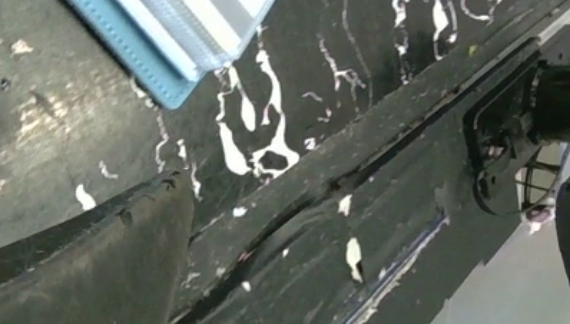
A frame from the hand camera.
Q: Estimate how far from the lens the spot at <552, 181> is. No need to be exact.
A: 0.50 meters
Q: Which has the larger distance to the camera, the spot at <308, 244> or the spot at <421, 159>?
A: the spot at <421, 159>
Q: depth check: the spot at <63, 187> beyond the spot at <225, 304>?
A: nope
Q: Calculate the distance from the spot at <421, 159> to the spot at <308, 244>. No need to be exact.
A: 0.11 meters
